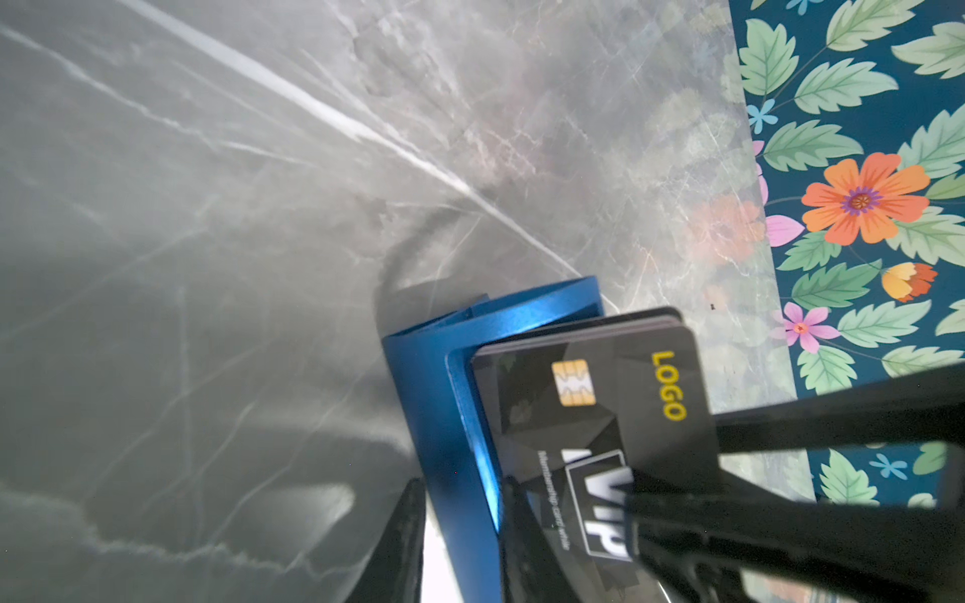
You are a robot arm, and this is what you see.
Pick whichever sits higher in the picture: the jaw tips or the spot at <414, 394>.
The spot at <414, 394> is higher in the picture.

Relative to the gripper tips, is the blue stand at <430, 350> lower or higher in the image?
In the image, the blue stand at <430, 350> appears higher than the gripper tips.

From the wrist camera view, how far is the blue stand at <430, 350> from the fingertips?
1.6 inches away.

